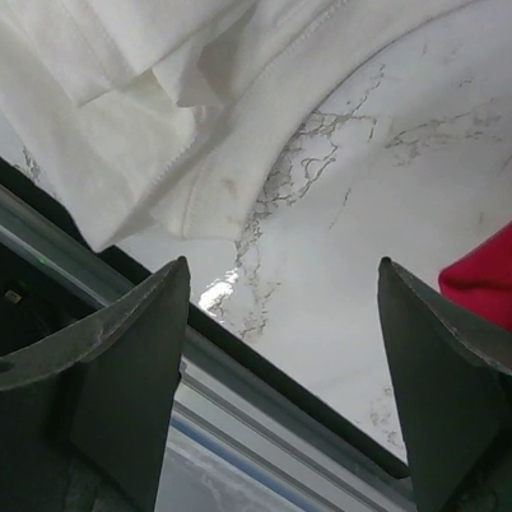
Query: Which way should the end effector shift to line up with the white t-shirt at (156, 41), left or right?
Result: Left
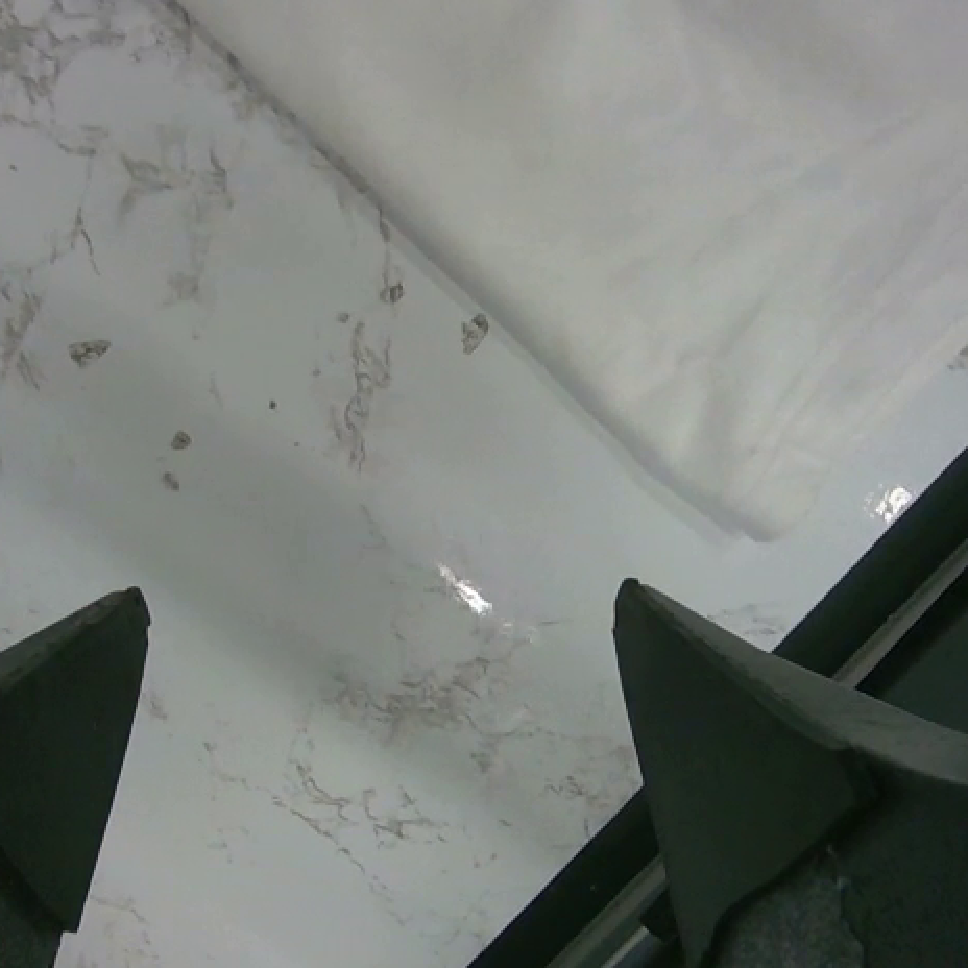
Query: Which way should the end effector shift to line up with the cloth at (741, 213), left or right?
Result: Right
